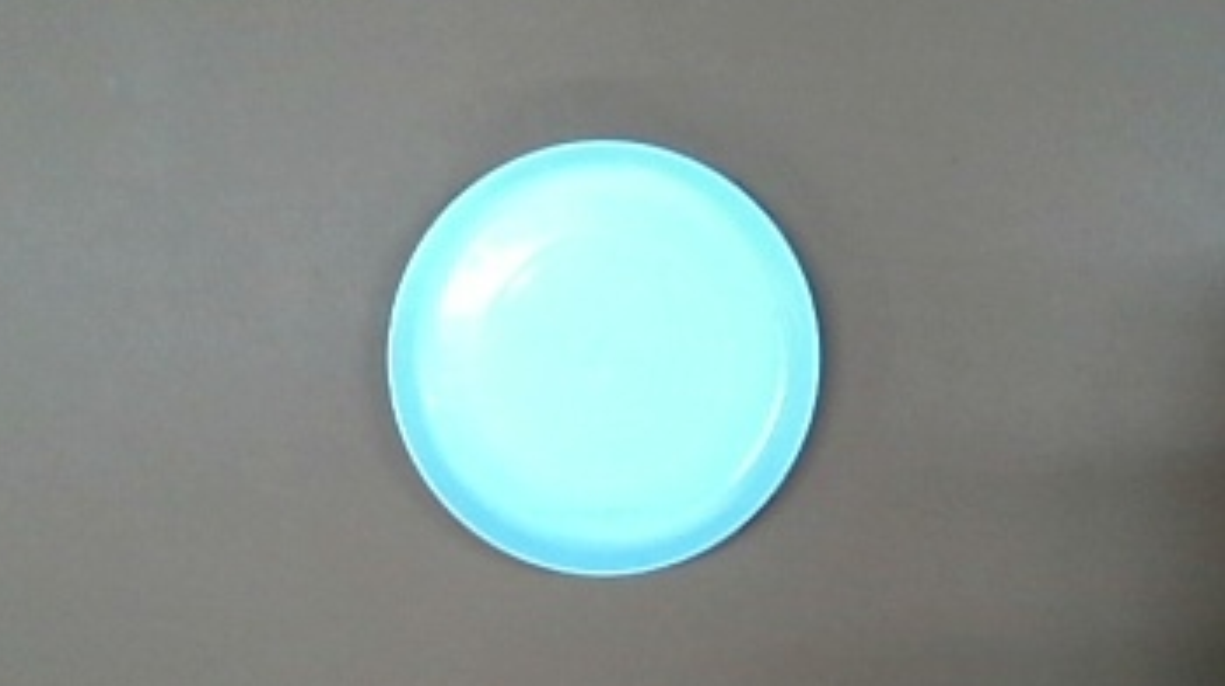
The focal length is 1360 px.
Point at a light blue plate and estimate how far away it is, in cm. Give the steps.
Pixel: (603, 323)
Endpoints: (603, 141), (603, 575)
Size in the image = 575 − 141 = 434 px
Physical size ≈ 18.6 cm
Depth = focal length × physical size / size in the image = 1360 × 18.6 / 434 = 58.3 cm
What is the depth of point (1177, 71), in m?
0.577
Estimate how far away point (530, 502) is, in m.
0.603
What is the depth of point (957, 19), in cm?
57.7
